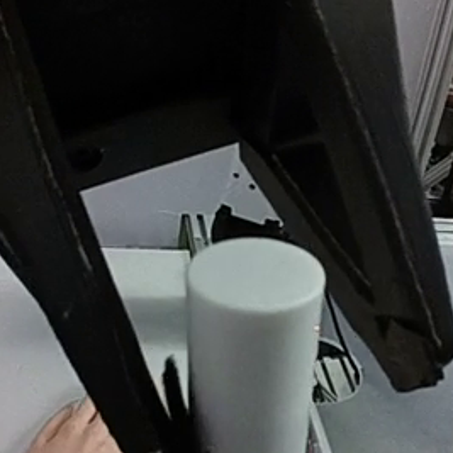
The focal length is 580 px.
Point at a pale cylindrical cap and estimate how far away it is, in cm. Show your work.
Position in the image: (255, 289)
Edge pixels: (190, 367), (313, 367)
Span in the image = 313 − 190 = 123 px
True span ≈ 1.4 cm
Depth = focal length × true span ÷ span in the image = 580 × 1.4 ÷ 123 = 6.6 cm
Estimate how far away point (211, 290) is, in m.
0.062
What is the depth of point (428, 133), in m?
0.769
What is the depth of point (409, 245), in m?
0.081
